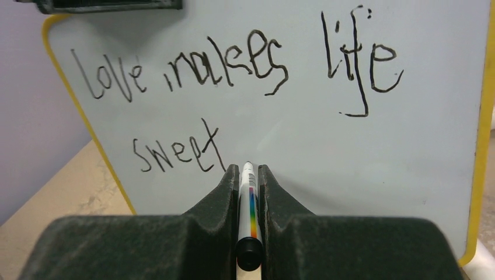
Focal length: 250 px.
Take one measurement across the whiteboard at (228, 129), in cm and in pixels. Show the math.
Real span ≈ 34.1 cm
Edge pixels: (90, 129), (477, 129)
Span in pixels = 477 - 90 = 387 px
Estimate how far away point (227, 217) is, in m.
0.08
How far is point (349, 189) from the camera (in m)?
0.21
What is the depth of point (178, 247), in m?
0.04
